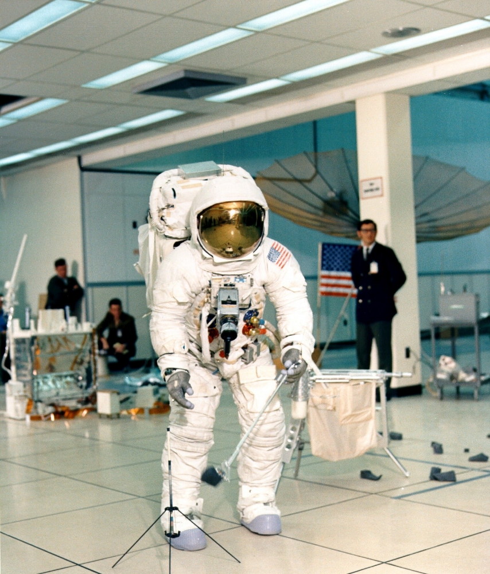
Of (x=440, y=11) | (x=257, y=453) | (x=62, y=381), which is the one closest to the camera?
(x=257, y=453)

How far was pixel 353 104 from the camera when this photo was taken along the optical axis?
315 inches

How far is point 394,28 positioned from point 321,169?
3033 millimetres

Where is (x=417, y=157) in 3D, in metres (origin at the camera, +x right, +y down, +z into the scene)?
(1.92, -1.44, 8.84)

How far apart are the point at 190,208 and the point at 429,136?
32.1 ft

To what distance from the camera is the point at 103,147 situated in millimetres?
10820

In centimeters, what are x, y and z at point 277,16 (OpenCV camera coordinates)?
(23, -195, 573)

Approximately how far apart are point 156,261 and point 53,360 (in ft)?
12.5

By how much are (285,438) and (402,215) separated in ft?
14.5

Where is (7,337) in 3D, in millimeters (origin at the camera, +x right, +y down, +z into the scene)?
(-2338, 499, 7805)

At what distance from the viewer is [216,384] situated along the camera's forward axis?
3592mm

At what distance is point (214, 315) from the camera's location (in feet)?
11.3

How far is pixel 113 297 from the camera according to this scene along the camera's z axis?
38.3ft

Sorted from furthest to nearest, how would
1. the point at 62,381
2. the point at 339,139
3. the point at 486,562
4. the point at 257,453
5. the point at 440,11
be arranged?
the point at 339,139 > the point at 62,381 > the point at 440,11 > the point at 257,453 > the point at 486,562

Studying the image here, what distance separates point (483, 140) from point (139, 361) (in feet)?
21.9

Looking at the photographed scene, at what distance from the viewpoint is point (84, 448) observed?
570 cm

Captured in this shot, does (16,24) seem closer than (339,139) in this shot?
Yes

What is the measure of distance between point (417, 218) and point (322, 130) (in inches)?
136

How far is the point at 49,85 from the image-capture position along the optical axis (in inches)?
292

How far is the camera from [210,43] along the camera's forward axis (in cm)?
638

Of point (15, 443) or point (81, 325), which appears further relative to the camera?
point (81, 325)

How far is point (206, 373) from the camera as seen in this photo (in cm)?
356
